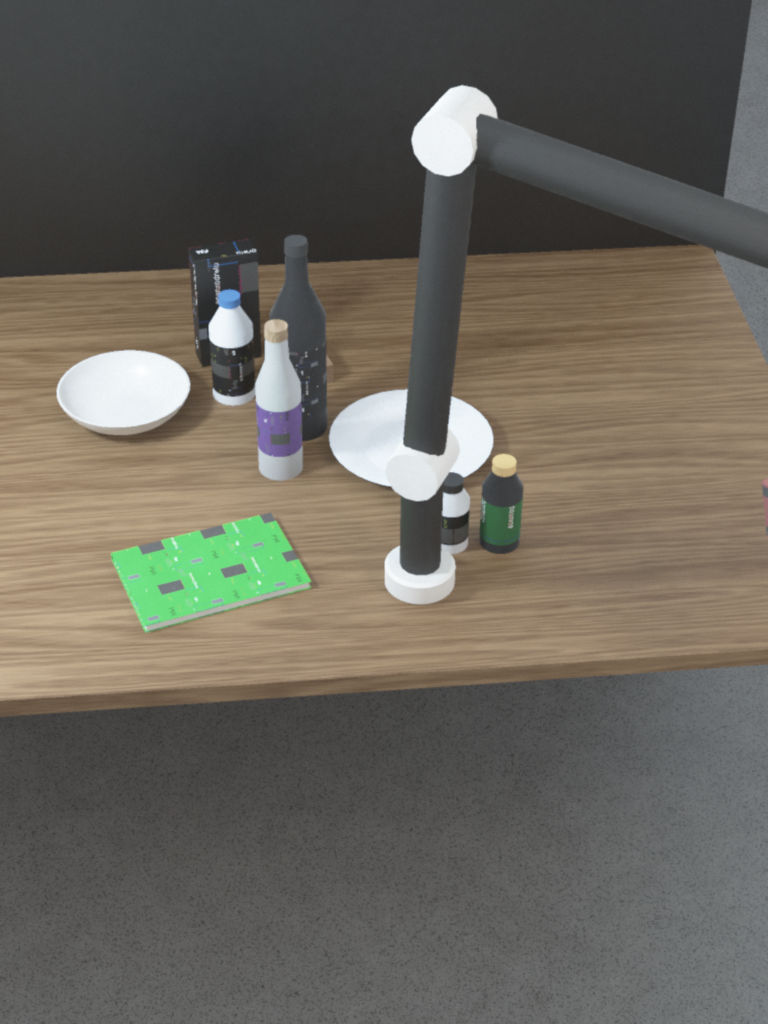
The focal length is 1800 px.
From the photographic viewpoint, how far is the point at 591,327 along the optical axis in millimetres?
2749

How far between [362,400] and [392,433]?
7.2cm

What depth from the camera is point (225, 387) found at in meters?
2.567

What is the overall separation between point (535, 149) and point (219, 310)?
30.98 inches

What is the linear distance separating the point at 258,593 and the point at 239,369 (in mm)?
425

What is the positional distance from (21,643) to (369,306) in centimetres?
86.9

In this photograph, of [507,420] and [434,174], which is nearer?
[434,174]

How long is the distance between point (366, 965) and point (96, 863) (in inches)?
18.69

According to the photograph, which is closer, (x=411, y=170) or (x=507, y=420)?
(x=507, y=420)

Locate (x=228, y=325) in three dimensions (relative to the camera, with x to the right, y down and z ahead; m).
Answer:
(-0.217, -0.260, 2.508)

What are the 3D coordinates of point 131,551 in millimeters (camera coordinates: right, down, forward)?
(-325, 51, 2316)

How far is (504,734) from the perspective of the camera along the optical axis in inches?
122.30

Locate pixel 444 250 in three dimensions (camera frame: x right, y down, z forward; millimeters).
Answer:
(65, -282, 1944)

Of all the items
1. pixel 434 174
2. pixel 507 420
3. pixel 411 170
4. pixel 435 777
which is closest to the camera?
pixel 434 174

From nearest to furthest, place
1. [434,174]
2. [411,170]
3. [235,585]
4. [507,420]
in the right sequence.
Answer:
[434,174]
[235,585]
[507,420]
[411,170]

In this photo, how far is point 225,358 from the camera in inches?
99.78

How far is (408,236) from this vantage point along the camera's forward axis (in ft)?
9.431

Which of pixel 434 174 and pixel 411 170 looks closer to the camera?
pixel 434 174

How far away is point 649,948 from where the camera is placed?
2.760m

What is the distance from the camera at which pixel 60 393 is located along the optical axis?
2533mm

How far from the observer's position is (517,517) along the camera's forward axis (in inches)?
90.84

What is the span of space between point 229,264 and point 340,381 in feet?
0.772

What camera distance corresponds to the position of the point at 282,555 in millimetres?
2312
